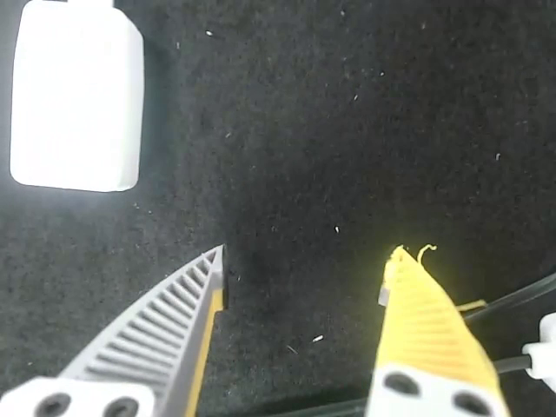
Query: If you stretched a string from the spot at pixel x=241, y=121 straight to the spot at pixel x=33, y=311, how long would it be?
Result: approximately 9.8 cm
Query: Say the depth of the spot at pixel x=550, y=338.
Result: approximately 14.0 cm
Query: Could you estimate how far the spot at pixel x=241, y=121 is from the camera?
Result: approximately 13.1 cm
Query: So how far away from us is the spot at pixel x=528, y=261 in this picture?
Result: approximately 13.9 cm
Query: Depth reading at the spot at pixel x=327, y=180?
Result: approximately 13.4 cm
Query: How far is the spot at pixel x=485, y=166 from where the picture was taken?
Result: approximately 13.5 cm
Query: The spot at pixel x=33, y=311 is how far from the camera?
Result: approximately 13.8 cm
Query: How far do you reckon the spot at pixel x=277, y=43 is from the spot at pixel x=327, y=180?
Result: approximately 4.8 cm
